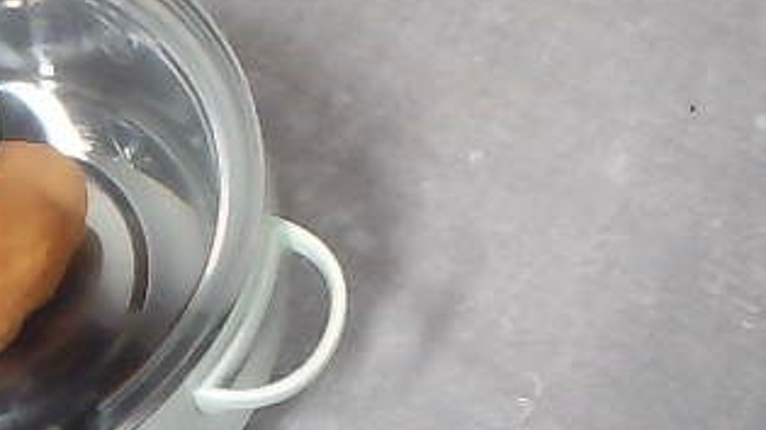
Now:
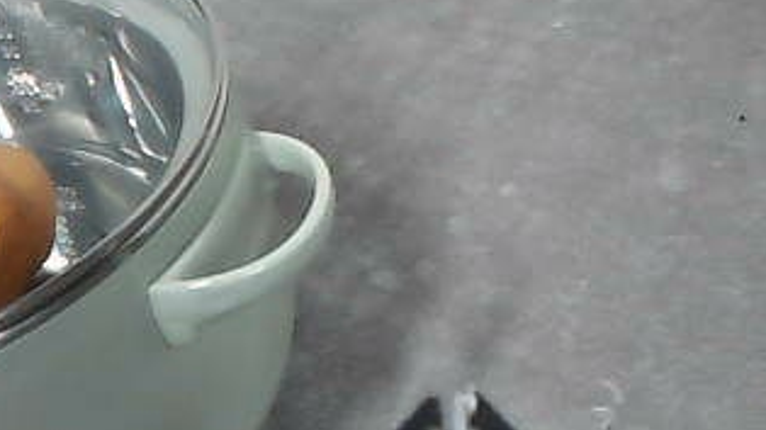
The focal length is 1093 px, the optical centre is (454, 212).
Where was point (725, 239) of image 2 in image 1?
[651, 243]
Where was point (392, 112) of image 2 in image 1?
[379, 43]
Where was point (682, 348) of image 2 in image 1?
[596, 350]
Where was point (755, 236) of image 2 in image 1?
[676, 245]
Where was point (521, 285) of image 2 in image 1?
[475, 264]
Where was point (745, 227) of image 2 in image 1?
[670, 233]
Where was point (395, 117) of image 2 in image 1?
[381, 50]
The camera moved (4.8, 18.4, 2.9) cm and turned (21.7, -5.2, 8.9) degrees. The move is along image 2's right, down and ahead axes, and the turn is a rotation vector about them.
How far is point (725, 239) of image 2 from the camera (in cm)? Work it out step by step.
Same point in image 1: (651, 243)
Lens distortion: small
With the camera's turn undone = (651, 243) rotated by (-21.7, 5.2, -8.9) degrees = (815, 643)
Parallax in y = 643 - 239 = 404 px
Pixels from centre = 643 - 212 = 431 px
Depth = (focal length * move down - pixels from centre * move ahead) / parallax = (1093 * 18.4 - 431 * 2.9) / 404 = (20111.2 - 1249.9) / 404 = 18861.3 / 404 = 46.7 cm
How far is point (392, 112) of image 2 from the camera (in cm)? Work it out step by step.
Same point in image 1: (379, 43)
Lens distortion: small
With the camera's turn undone = (379, 43) rotated by (-21.7, 5.2, -8.9) degrees = (486, 467)
Parallax in y = 467 - 112 = 355 px
Pixels from centre = 467 - 212 = 255 px
Depth = (focal length * move down - pixels from centre * move ahead) / parallax = (1093 * 18.4 - 255 * 2.9) / 355 = (20111.2 - 739.5) / 355 = 19371.7 / 355 = 54.6 cm
